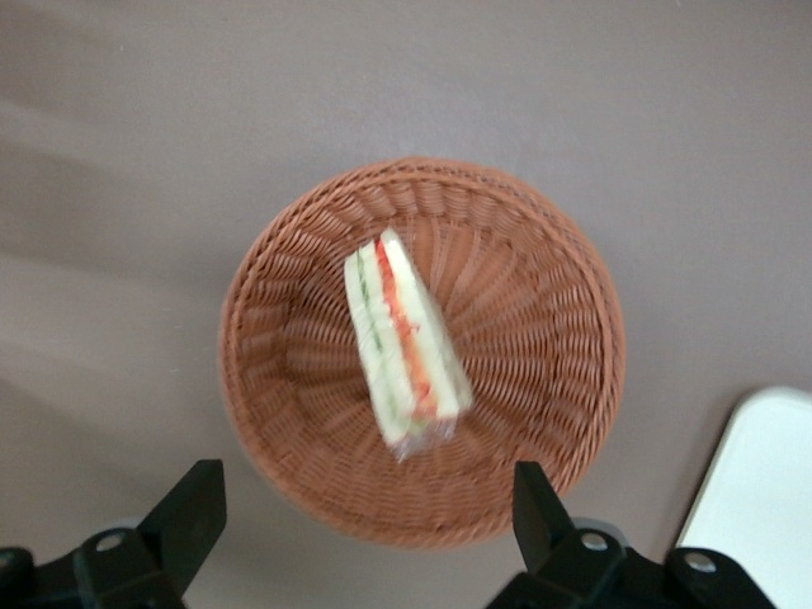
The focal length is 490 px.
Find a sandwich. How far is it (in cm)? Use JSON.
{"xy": [402, 349], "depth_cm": 30.7}
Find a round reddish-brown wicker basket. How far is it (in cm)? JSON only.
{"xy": [533, 382], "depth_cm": 39.8}
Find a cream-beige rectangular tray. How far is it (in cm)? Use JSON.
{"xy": [761, 496], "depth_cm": 42.7}
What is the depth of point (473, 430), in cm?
40.7
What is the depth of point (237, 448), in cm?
43.0
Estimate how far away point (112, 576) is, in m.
0.09
